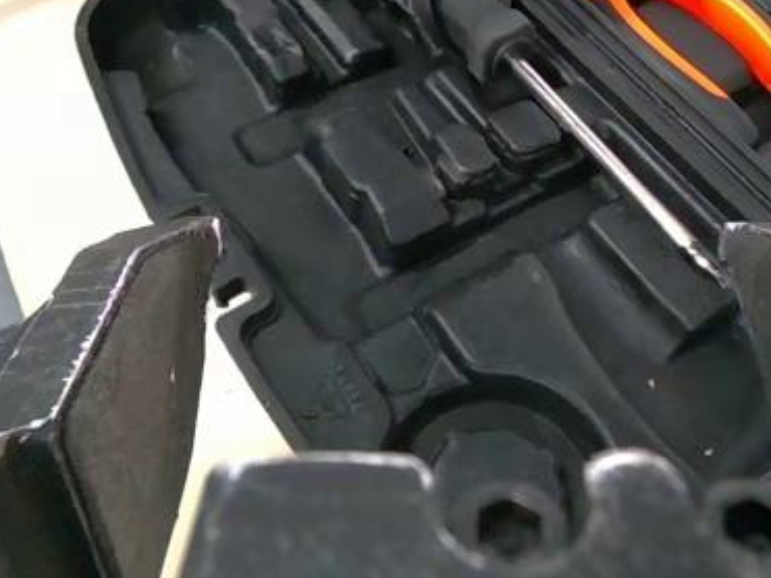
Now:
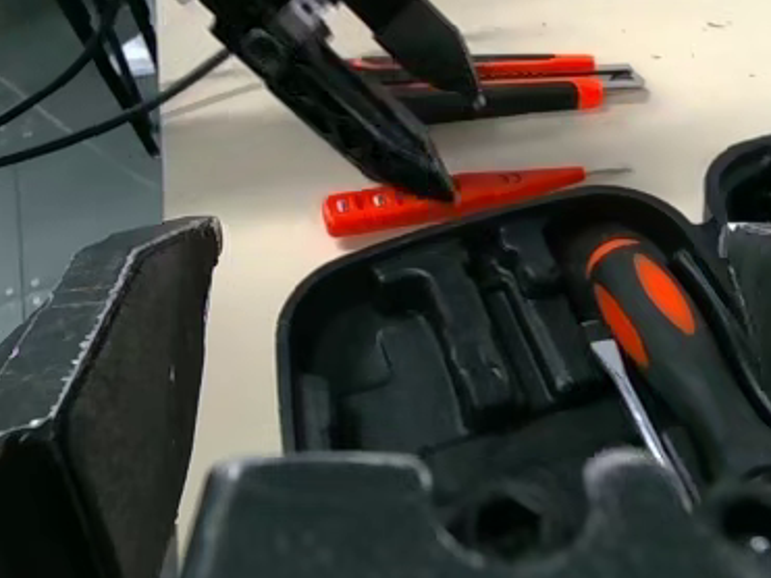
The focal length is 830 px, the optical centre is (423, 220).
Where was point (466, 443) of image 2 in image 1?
[275, 119]
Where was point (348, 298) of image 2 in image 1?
[137, 14]
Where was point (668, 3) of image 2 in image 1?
out of view
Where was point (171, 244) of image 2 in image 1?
on the gripper
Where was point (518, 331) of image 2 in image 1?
[304, 22]
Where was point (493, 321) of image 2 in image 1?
[280, 17]
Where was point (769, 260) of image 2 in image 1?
on the gripper
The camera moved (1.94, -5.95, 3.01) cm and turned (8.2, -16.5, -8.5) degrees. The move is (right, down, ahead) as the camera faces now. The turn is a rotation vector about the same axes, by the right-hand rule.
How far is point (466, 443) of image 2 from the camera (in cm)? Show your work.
Same point in image 1: (275, 119)
Lens distortion: small
With the camera's turn undone = (275, 119) rotated by (-8.2, 16.5, 8.5) degrees = (523, 236)
Shift in y = 236 - 443 = -207 px
Pixels from centre = 236 - 220 = 16 px
Depth = (focal length × move down - pixels from centre × move ahead) / shift = (830 × (-5.95) - 16 × 3.01) / (-207) = (-4938.5 - 48.16) / (-207) = -4986.66 / (-207) = 24.1 cm
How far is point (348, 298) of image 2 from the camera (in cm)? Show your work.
Same point in image 1: (137, 14)
Lens distortion: small
With the camera's turn undone = (137, 14) rotated by (-8.2, 16.5, 8.5) degrees = (412, 124)
Shift in y = 124 - 298 = -174 px
Pixels from centre = 124 - 220 = -96 px
Depth = (focal length × move down - pixels from centre × move ahead) / shift = (830 × (-5.95) - (-96) × 3.01) / (-174) = (-4938.5 - (-288.96)) / (-174) = -4649.54 / (-174) = 26.7 cm
